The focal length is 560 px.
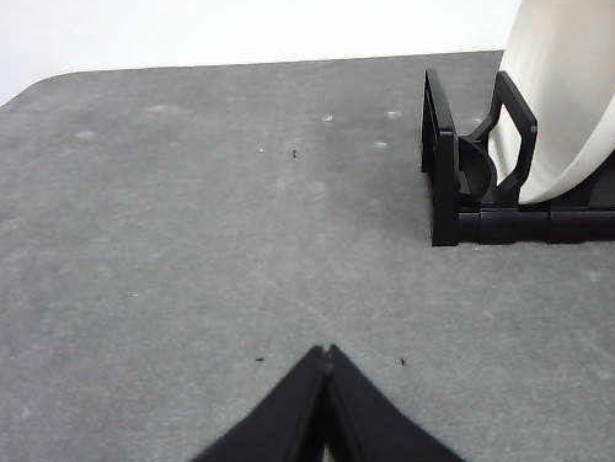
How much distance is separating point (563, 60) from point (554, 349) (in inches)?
8.27

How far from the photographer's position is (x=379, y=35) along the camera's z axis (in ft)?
2.270

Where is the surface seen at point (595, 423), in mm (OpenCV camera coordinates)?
(125, 83, 237)

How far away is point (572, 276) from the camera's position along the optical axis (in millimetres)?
320

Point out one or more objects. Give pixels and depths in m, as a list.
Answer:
- cream-white plate (584, 65): 0.351 m

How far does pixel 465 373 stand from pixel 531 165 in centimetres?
15.0

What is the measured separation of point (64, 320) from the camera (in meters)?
0.321

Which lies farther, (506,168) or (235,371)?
(506,168)

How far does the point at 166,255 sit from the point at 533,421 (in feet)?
0.783

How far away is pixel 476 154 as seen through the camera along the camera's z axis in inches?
15.79

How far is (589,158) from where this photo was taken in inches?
11.33

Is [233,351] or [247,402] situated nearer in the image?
[247,402]

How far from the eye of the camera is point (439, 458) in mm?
79

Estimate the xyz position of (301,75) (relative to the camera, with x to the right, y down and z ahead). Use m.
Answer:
(-0.006, -0.181, 0.661)

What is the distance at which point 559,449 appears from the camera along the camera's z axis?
8.99 inches

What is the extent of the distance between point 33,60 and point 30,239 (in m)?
0.424

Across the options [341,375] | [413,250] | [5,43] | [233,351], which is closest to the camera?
[341,375]

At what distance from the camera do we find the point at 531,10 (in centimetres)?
42.6
